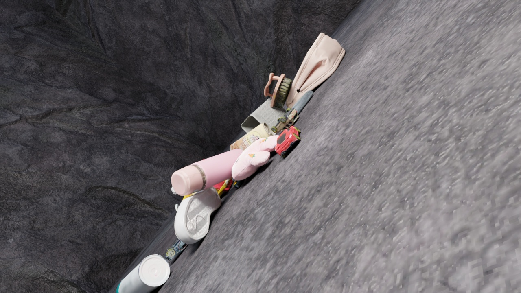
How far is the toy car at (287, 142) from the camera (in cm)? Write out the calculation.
Edges: (298, 128), (276, 152)
Actual size across the view ≈ 6.1 cm
Size in the image = sqrt((298 - 276)^2 + (152 - 128)^2) = 33 px
Focal length ≈ 370 px
Distance = focal length * actual size / size in the image = 370 * 6.1 / 33 = 68.4 cm
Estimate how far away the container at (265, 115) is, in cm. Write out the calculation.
Edges: (271, 99), (242, 128)
Actual size across the view ≈ 13.0 cm
Size in the image = sqrt((271 - 242)^2 + (128 - 99)^2) = 41 px
Distance = focal length * actual size / size in the image = 370 * 13.0 / 41 = 117.3 cm
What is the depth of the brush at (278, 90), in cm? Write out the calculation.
Edges: (283, 74), (271, 107)
Actual size across the view ≈ 10.4 cm
Size in the image = sqrt((283 - 271)^2 + (107 - 74)^2) = 35 px
Distance = focal length * actual size / size in the image = 370 * 10.4 / 35 = 109.9 cm
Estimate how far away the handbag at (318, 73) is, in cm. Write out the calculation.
Edges: (335, 39), (290, 107)
Actual size across the view ≈ 24.2 cm
Size in the image = sqrt((335 - 290)^2 + (107 - 39)^2) = 82 px
Distance = focal length * actual size / size in the image = 370 * 24.2 / 82 = 109.2 cm
